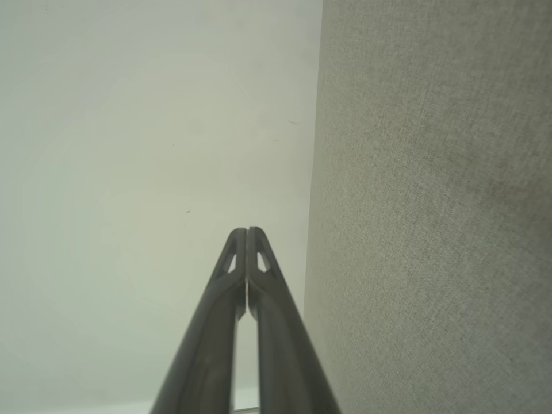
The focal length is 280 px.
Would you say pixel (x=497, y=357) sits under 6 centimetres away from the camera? No
